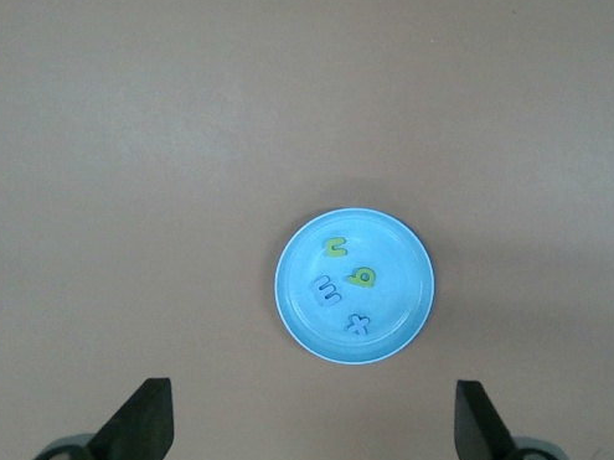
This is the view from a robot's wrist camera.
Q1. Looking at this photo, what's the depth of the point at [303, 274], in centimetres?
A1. 62.4 centimetres

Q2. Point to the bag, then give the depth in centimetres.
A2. No bag in this image

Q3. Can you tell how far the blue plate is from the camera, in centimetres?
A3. 61.7 centimetres

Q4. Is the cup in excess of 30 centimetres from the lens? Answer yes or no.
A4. Can't see any cup

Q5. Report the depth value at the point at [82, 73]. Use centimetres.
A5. 61.6 centimetres

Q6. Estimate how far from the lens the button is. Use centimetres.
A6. Button not visible

